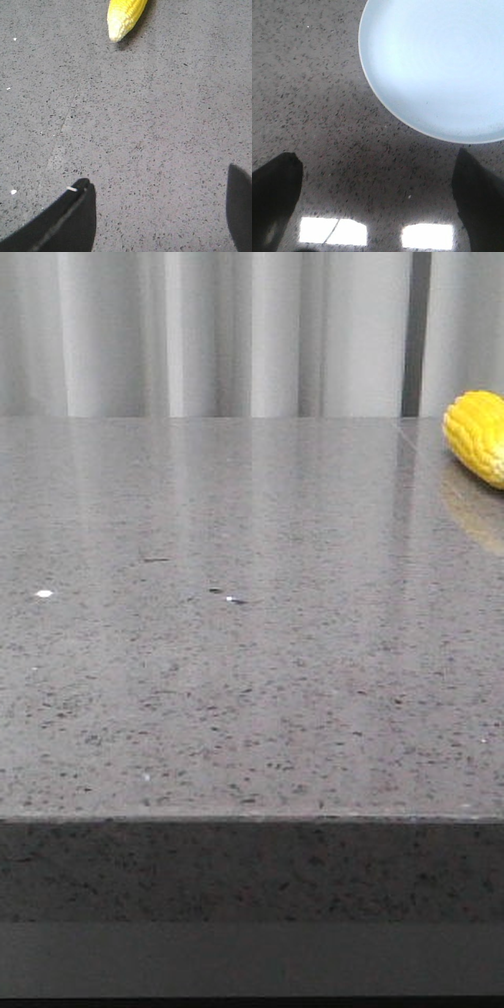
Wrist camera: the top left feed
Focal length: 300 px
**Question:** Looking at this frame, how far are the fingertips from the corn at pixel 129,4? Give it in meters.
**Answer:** approximately 0.325 meters

